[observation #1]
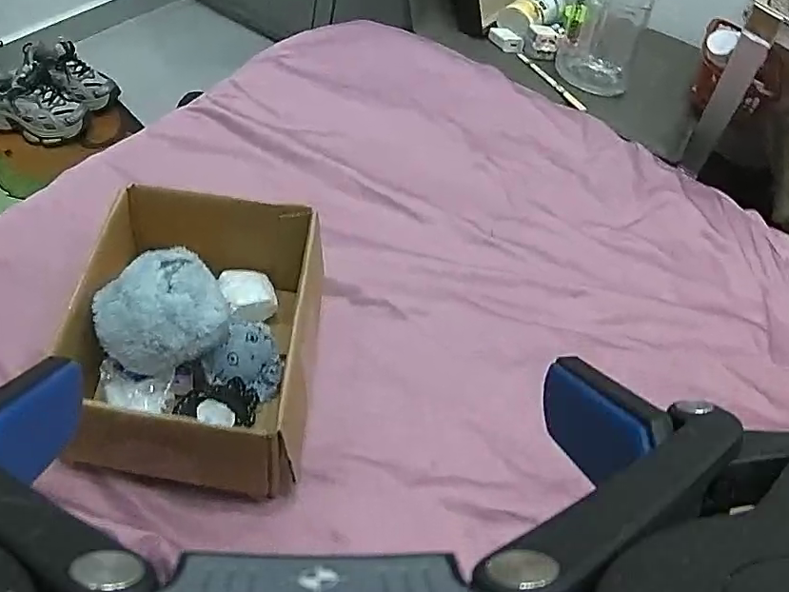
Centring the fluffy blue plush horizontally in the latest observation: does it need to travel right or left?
Right

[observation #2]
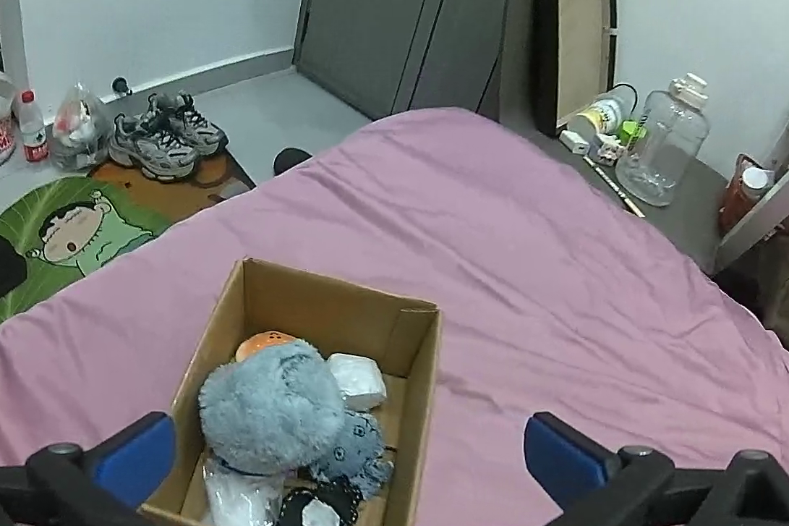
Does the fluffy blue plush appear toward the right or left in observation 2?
Left

